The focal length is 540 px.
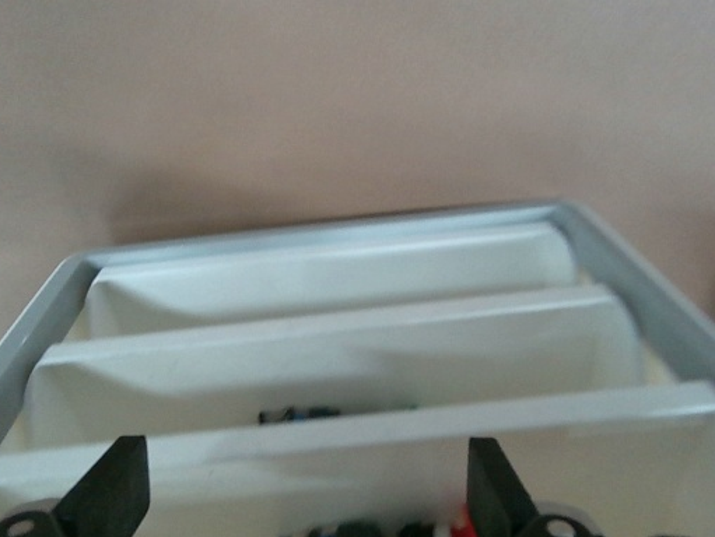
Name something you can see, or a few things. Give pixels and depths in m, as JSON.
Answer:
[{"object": "drawer", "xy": [351, 341], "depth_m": 0.235}]

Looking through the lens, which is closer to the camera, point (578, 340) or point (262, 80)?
point (578, 340)

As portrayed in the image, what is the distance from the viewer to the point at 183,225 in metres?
0.303

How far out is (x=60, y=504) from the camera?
11.5 cm

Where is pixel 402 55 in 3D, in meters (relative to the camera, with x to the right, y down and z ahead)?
(0.021, -0.103, 0.261)

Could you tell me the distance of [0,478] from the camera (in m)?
0.166

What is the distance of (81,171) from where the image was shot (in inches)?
11.17

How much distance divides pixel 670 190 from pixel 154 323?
0.297 metres

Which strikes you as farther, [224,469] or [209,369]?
[209,369]

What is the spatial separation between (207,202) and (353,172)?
82 millimetres

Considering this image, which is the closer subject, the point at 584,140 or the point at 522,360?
the point at 522,360

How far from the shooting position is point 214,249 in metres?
0.291

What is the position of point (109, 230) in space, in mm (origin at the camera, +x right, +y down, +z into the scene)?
(-141, -22, 302)

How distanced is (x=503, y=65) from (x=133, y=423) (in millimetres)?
247

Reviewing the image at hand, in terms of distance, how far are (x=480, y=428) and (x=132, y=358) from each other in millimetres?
147

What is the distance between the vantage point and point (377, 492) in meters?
0.186

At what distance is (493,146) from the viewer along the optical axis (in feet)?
0.941

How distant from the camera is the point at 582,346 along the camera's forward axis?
0.783 feet
